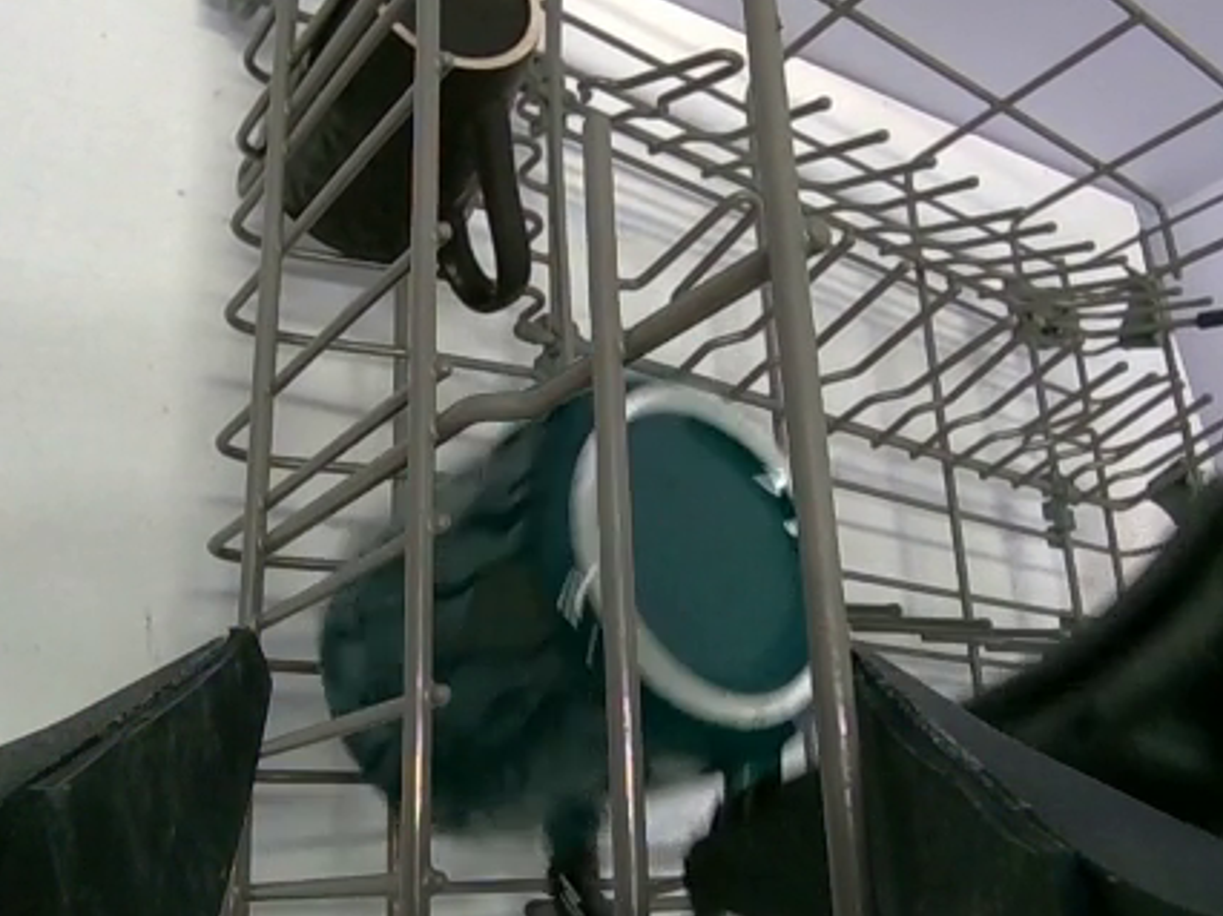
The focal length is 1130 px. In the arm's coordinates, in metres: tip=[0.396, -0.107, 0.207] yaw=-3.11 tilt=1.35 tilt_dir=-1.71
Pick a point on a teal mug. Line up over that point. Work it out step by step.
Teal mug: at (676, 584)
Going straight down, the gripper lands at: (135, 836)
Error right in the picture ~ 0.047 m
Error up in the picture ~ 0.031 m
Picture right, in the arm's axes = (cos(yaw), sin(yaw)) = (cos(-3.11), sin(-3.11)) = (-1.000, -0.032)
Picture up, in the arm's axes = (-sin(yaw), cos(yaw)) = (0.032, -1.000)
Move = error right * picture right + error up * picture up = 0.047 * (-1.000, -0.032) + 0.031 * (0.032, -1.000) = (-0.046, -0.033) m
Target = tip + move = (0.396, -0.107) + (-0.046, -0.033) = (0.350, -0.140) m
Distance to move = sqrt((-0.046)**2 + (-0.033)**2) = 0.057 m
Lined up to begin with (within 0.02 m)? 0.057 >= 0.02, so no
